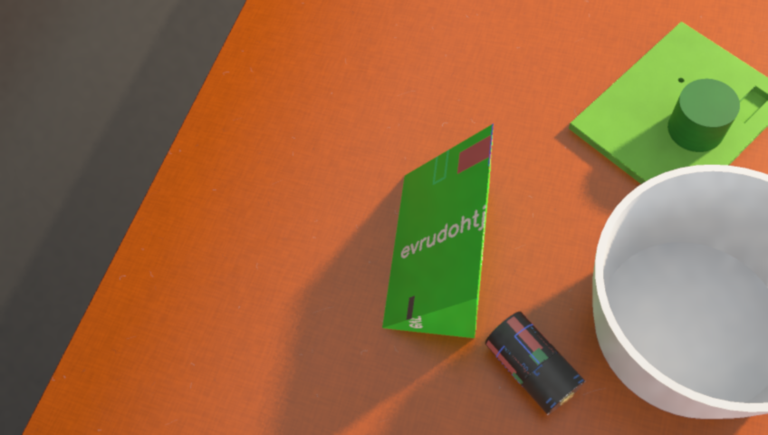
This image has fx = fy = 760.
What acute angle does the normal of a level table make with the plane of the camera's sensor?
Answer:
64°.
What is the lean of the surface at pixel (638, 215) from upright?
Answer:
8°.
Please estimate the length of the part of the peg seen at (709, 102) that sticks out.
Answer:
3.5 centimetres.
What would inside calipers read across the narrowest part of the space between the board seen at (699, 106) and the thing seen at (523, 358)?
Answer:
14.2 centimetres.
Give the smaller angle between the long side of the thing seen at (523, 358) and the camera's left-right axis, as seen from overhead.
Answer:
52°.
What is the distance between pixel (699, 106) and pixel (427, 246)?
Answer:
22.0 centimetres.
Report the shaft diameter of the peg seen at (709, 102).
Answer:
4.1 centimetres.
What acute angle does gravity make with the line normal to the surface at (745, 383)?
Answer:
0°.
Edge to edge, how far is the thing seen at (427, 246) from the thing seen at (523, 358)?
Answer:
1.0 centimetres.
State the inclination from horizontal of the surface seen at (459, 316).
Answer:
90°.
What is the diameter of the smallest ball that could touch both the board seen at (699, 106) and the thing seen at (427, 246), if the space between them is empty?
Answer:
7.8 centimetres.
